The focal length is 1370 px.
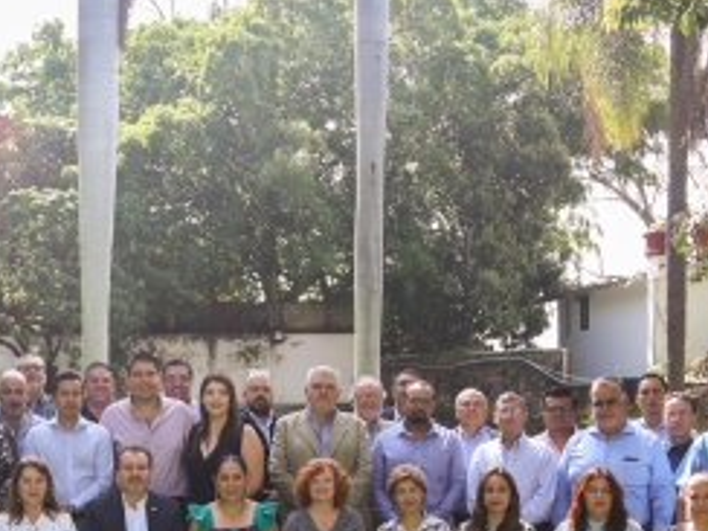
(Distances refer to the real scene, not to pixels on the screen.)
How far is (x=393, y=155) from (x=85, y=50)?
12680 millimetres

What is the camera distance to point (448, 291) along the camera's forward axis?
26.1 meters

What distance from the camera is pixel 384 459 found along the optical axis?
8.28 meters

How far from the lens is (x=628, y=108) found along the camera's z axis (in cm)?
1794

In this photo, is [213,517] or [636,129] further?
[636,129]

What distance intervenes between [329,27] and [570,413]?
1805 centimetres

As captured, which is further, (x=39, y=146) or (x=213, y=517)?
(x=39, y=146)

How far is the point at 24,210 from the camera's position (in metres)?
22.9

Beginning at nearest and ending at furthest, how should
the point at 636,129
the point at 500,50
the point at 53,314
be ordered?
1. the point at 636,129
2. the point at 53,314
3. the point at 500,50

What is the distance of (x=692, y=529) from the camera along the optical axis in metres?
6.99

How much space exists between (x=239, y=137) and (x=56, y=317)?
4684mm

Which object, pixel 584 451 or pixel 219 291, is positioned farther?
pixel 219 291

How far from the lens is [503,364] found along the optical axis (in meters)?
25.5

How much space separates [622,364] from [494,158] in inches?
318

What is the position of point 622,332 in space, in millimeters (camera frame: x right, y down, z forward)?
(6156, 1573, 32125)

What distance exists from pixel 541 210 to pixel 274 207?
5.54 meters

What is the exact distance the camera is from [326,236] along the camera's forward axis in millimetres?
24230

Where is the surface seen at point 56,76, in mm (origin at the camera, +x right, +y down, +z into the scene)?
(-6090, -3846, 27952)

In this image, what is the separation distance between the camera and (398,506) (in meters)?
7.67

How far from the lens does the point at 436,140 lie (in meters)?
26.0

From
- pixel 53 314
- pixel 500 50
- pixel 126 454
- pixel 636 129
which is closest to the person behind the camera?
pixel 126 454

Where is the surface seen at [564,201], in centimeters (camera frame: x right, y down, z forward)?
(406, -121, 2722)

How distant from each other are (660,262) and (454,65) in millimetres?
7088
